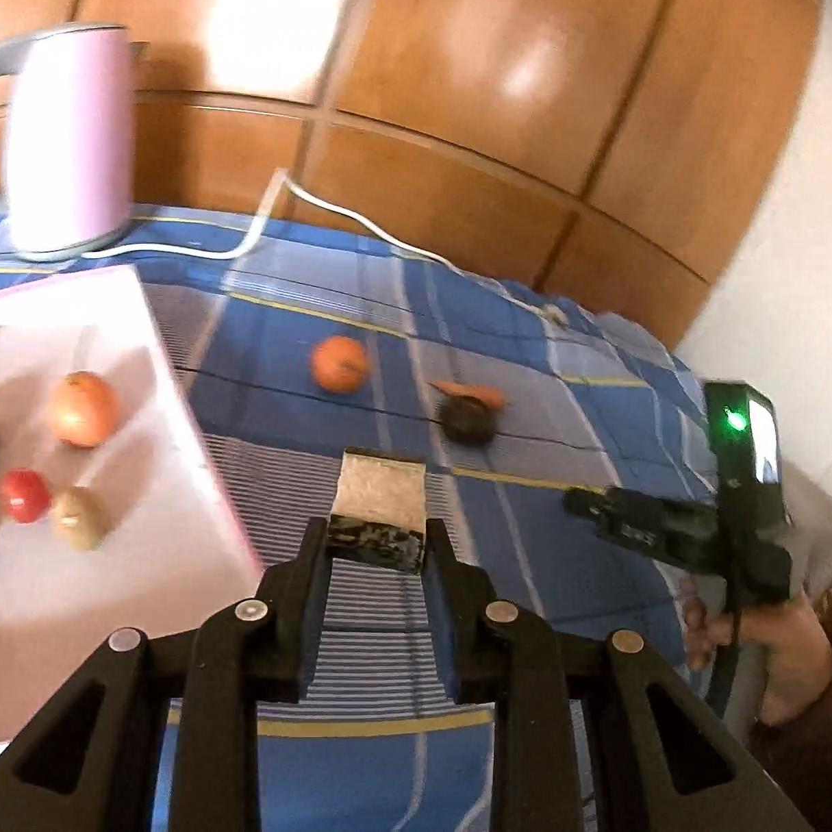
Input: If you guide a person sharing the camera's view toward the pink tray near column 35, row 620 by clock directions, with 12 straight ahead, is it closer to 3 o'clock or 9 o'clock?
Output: 9 o'clock
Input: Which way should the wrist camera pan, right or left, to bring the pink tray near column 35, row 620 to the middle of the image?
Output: left
